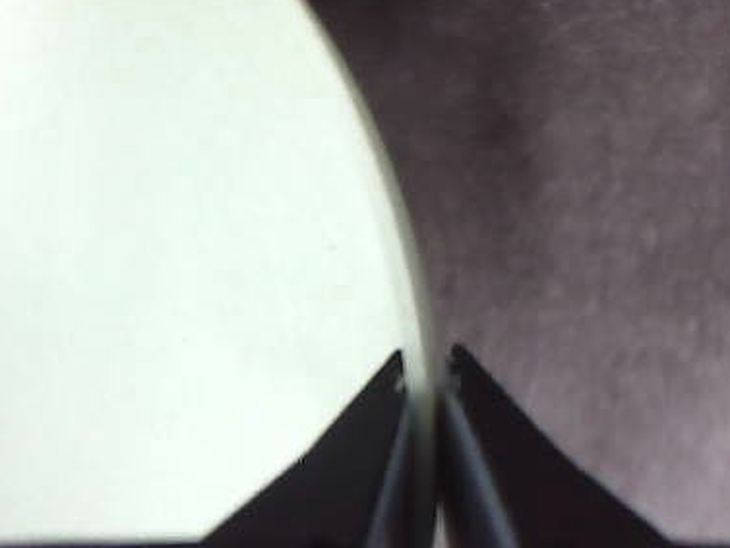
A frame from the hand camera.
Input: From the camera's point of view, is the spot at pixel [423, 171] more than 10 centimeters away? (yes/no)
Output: yes
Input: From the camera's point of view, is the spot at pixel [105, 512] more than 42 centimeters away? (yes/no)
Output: no
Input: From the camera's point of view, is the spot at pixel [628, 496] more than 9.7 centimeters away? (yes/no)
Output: yes
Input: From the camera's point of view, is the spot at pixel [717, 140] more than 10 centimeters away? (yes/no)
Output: yes
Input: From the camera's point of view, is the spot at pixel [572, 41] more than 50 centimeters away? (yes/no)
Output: no
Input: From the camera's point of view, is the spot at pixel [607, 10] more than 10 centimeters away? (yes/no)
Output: yes
